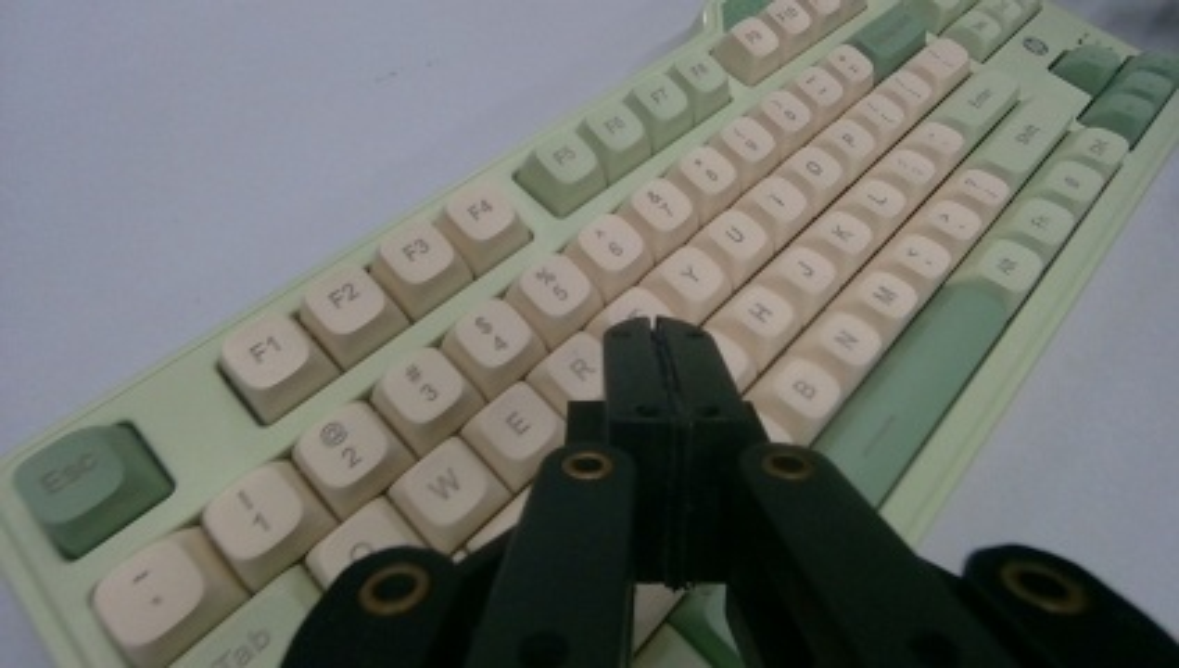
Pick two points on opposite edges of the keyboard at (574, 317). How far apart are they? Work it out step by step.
True size ≈ 28.6 cm
Edge pixels: (82, 413), (1130, 209)
Size in the image = √((1130 - 82)² + (413 - 209)²) = 1068 px
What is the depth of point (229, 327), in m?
0.134
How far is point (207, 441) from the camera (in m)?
0.122
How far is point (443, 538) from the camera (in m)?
0.115
